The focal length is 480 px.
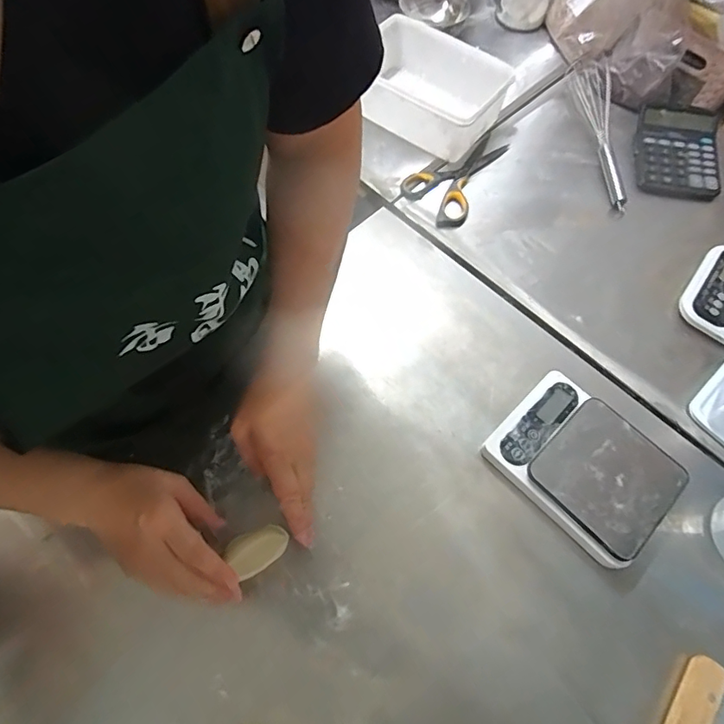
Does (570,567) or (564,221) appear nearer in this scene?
(570,567)

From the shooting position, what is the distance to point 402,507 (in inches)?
20.24

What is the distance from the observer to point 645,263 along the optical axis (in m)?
0.661

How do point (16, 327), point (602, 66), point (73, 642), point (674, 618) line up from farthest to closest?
point (602, 66) > point (73, 642) > point (674, 618) > point (16, 327)

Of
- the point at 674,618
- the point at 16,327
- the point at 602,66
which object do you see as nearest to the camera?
the point at 16,327

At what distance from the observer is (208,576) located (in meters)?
0.388

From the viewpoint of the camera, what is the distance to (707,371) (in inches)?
22.93

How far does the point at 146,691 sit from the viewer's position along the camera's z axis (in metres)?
0.639

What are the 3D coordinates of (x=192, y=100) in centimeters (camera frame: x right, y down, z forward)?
(-7.7, -11.8, 22.0)

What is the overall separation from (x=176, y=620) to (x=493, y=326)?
63.0 cm

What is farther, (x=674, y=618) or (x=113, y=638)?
(x=113, y=638)

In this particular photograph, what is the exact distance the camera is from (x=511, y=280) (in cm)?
62.9

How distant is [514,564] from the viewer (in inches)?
18.94

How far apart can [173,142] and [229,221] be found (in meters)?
0.066

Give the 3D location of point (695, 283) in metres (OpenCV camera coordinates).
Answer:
(0.434, -0.102, 0.630)

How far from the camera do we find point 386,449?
1.769ft

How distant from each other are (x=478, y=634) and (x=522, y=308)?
37.4cm

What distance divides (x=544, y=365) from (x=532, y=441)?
0.102 m

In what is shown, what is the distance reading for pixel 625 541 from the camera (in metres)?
0.461

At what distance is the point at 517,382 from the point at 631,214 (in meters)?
0.340

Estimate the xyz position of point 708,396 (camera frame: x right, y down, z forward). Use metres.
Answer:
(0.393, 0.039, 0.551)

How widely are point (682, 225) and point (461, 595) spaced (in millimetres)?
599

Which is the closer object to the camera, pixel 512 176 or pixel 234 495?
pixel 234 495
